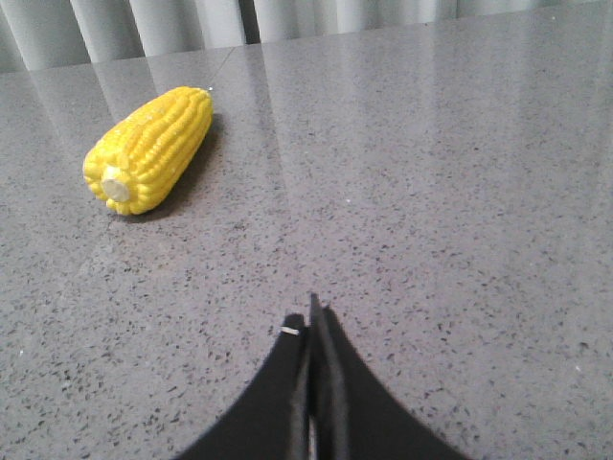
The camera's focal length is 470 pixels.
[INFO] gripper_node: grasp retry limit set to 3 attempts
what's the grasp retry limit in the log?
3 attempts

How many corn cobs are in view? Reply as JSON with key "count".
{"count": 1}

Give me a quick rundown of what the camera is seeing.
A yellow corn cob lies on a speckled grey surface, toward the upper left of the view. The dark tip of the gripper pokes in at the bottom centre. The rest of the surface is clear, with a pale background along the top edge.

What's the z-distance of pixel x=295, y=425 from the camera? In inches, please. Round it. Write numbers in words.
Three inches

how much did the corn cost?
The photo can't tell me what the corn cost.

